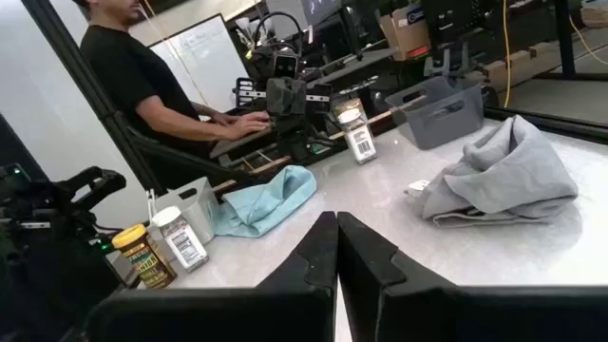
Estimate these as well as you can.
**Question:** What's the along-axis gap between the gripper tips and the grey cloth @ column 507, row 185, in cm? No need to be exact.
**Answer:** 18 centimeters

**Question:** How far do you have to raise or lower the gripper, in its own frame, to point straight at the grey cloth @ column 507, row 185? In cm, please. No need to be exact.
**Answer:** Down: 6 centimeters

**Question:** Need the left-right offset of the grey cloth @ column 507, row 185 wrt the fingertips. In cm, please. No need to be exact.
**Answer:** Right: 18 centimeters

